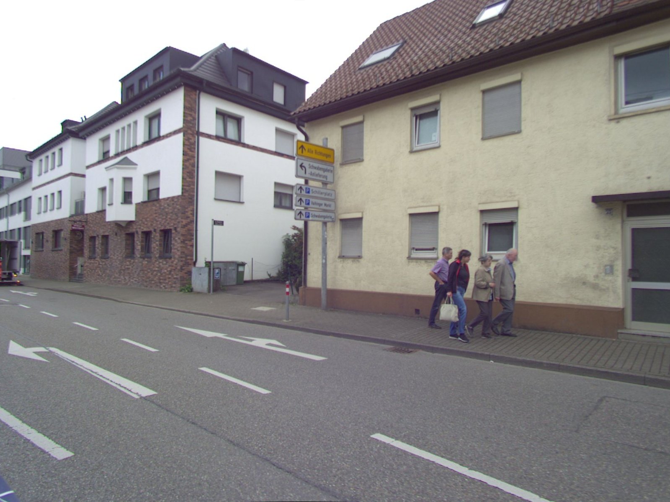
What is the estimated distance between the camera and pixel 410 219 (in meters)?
11.0

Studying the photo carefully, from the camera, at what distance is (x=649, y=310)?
818cm

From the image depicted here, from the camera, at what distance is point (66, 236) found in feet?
89.7

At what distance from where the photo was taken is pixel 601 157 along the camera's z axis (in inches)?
334

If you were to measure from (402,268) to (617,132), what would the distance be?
17.1 ft

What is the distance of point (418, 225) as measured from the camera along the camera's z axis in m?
10.9

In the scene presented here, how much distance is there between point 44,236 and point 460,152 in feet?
106

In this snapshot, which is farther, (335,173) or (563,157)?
(335,173)

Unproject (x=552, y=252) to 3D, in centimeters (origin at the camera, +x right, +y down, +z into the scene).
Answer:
(445, 2, 897)

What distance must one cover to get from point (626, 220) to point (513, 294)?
2.43 metres

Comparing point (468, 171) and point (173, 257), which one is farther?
point (173, 257)

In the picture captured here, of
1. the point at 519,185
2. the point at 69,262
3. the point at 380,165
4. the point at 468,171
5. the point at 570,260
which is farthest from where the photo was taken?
the point at 69,262

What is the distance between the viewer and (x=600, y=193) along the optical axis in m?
8.08

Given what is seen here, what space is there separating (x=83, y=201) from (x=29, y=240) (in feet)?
55.3

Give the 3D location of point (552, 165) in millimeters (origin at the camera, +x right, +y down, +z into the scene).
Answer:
(4476, -1724, 9031)

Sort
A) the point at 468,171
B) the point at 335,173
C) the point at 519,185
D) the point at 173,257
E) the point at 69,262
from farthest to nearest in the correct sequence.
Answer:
the point at 69,262, the point at 173,257, the point at 335,173, the point at 468,171, the point at 519,185

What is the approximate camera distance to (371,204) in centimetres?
1177

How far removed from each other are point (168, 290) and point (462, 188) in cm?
1317

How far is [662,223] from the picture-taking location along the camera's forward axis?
26.5 ft

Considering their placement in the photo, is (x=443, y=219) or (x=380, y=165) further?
(x=380, y=165)

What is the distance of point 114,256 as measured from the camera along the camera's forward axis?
22.2m

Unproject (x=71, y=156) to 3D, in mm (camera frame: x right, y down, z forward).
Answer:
(-17975, -6254, 27162)

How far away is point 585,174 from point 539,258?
1.81 meters
